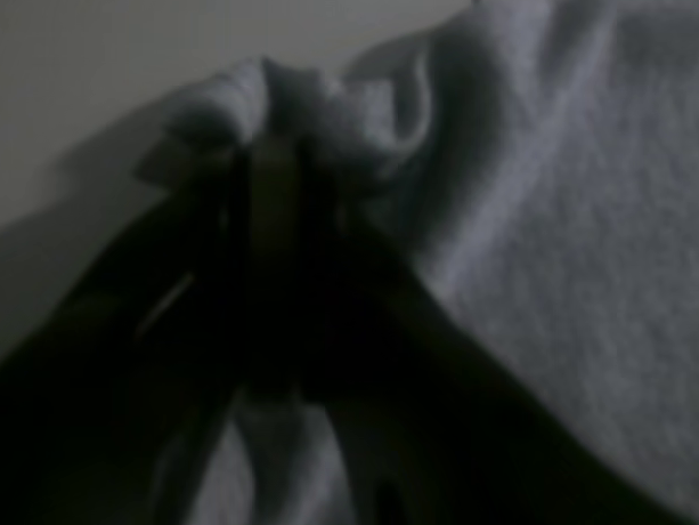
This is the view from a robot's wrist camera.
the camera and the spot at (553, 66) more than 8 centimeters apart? yes
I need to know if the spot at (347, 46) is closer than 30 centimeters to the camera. yes
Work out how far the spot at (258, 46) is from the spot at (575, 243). about 7.2 centimeters
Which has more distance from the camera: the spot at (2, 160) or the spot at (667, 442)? the spot at (667, 442)
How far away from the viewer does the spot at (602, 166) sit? about 12.8 centimeters
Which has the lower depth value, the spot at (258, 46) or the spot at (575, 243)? the spot at (258, 46)
